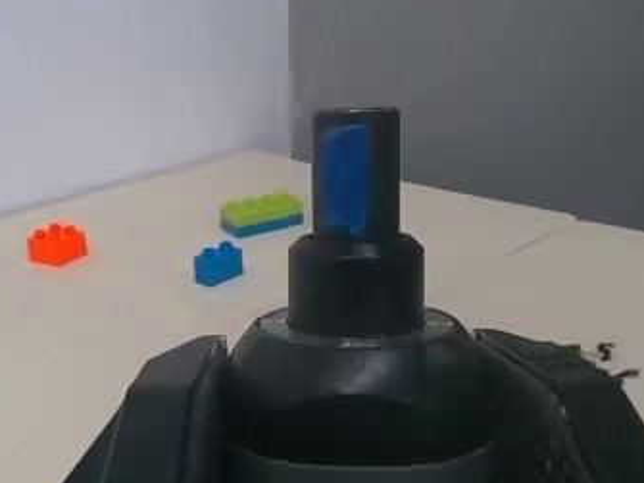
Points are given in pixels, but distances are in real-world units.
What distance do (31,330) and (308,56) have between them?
1.721 feet

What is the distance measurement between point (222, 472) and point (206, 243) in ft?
1.646

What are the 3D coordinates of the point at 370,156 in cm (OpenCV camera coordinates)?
(0.5, -0.9, 8.4)

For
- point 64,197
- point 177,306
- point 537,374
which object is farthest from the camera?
point 64,197

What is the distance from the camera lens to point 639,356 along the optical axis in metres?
0.395

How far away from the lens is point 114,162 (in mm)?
752

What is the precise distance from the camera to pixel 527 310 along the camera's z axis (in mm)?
452

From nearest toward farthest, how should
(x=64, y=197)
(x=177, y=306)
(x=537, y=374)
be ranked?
(x=537, y=374) < (x=177, y=306) < (x=64, y=197)

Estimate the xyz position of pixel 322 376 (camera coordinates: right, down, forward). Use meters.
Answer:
(0.000, 0.015, 0.082)

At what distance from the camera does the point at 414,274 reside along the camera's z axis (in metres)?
0.088

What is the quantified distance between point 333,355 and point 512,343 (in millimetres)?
23

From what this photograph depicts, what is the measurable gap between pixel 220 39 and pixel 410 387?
779 millimetres

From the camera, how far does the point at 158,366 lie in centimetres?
8.6

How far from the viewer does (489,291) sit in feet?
1.583

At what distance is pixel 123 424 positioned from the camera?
0.074 metres

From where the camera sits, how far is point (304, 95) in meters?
0.889

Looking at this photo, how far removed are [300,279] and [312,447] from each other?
0.063ft

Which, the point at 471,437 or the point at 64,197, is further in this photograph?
the point at 64,197

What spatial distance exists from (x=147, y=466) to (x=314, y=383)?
0.021 m

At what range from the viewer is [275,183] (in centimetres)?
73.7

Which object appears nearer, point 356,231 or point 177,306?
point 356,231

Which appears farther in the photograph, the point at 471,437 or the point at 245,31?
the point at 245,31

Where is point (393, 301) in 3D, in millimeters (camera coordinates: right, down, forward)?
(8, 7, 86)
